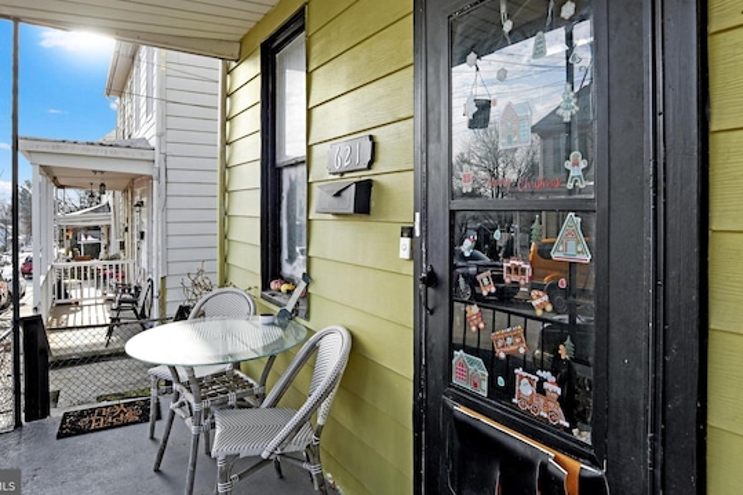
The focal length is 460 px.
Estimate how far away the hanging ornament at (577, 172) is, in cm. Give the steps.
Opposite edges: (575, 150), (577, 189)
Actual span ≈ 9.6 cm
Span in pixels = sqrt((577 - 575)^2 + (189 - 150)^2) = 39 px
Depth = focal length * actual span / span in pixels = 460 * 9.6 / 39 = 113.2 cm
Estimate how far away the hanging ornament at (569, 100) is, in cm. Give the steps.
Opposite edges: (573, 89), (563, 121)
Actual span ≈ 8.5 cm
Span in pixels = sqrt((573 - 563)^2 + (121 - 89)^2) = 34 px
Depth = focal length * actual span / span in pixels = 460 * 8.5 / 34 = 115.0 cm
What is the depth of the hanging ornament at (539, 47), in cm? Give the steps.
Opposite edges: (540, 30), (537, 59)
Actual span ≈ 7.8 cm
Span in pixels = sqrt((540 - 537)^2 + (59 - 30)^2) = 29 px
Depth = focal length * actual span / span in pixels = 460 * 7.8 / 29 = 123.7 cm
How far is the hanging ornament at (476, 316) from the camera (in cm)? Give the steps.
Opposite edges: (470, 304), (477, 331)
Actual span ≈ 8.8 cm
Span in pixels = sqrt((477 - 470)^2 + (331 - 304)^2) = 28 px
Depth = focal length * actual span / span in pixels = 460 * 8.8 / 28 = 144.6 cm
